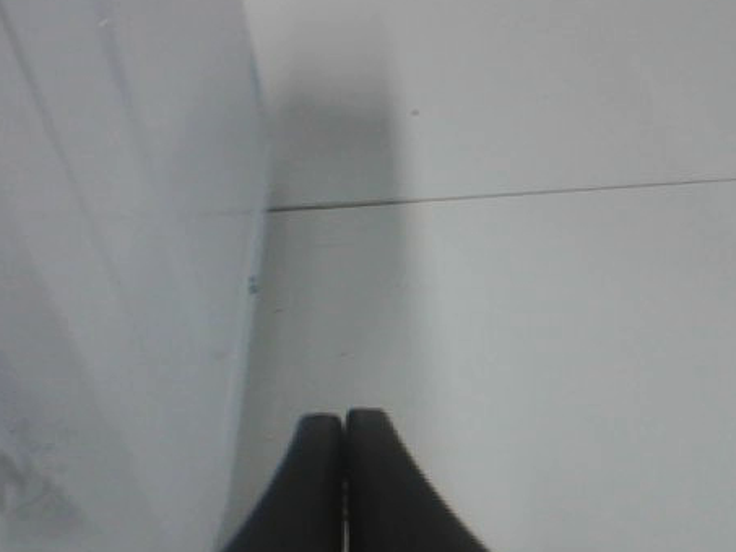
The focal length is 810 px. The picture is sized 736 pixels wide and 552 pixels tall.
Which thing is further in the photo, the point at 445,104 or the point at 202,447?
the point at 445,104

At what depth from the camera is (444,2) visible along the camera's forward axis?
629mm

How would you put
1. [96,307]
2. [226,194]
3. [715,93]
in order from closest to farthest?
[96,307]
[226,194]
[715,93]

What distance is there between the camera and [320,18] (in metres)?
0.617

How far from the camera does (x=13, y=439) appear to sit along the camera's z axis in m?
0.202

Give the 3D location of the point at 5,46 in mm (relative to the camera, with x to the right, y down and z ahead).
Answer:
(-71, -45, 156)

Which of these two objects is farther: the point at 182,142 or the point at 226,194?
the point at 226,194

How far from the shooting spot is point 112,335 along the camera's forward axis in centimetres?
20.1

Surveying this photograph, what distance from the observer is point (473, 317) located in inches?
14.89

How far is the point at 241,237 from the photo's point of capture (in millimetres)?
360

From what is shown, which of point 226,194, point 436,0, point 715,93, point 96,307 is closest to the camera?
point 96,307

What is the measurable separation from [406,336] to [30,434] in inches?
7.77

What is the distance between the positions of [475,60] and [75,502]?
0.424 metres

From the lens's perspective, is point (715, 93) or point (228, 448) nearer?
point (228, 448)

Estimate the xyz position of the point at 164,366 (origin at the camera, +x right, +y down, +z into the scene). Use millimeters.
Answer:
(-60, 27, 240)

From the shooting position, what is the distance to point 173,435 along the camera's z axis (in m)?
0.243

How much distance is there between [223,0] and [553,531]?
0.257 m

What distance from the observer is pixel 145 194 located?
0.760 ft

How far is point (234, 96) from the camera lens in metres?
0.370

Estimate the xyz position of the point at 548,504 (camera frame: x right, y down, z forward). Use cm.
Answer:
(6.6, 8.3, 30.4)

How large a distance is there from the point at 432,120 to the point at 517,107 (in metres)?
0.054

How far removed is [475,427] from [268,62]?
1.119 feet

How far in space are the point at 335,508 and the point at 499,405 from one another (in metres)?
0.255
